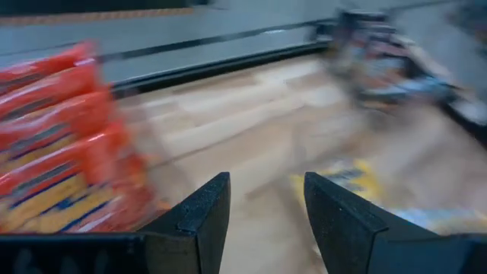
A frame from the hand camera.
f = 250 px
TCP lateral offset to the red Maruchan packet at (34, 135) ... left 20.8 cm
TCP advance needed to reach the red Maruchan packet at (34, 135) ... 11.9 cm
